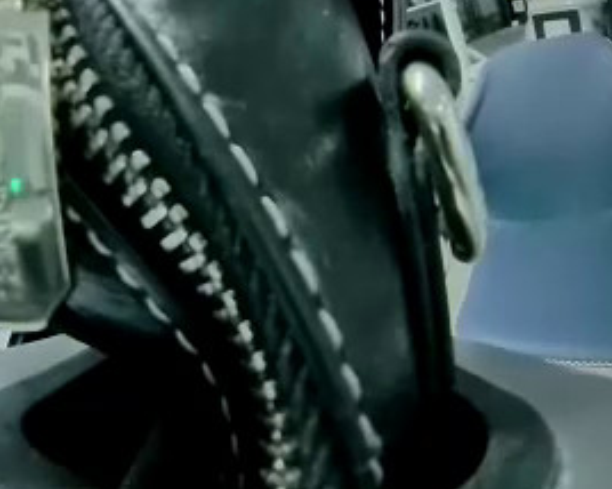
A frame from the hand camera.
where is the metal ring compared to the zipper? the metal ring is to the right of the zipper.
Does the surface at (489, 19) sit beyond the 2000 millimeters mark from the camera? Yep.
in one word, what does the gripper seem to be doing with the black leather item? holding
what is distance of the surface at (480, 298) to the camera 698 millimeters, roughly.
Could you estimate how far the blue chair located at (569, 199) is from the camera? The blue chair located at (569, 199) sits about 714 millimeters away.
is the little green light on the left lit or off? lit
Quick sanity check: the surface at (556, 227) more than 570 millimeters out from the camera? Yep.
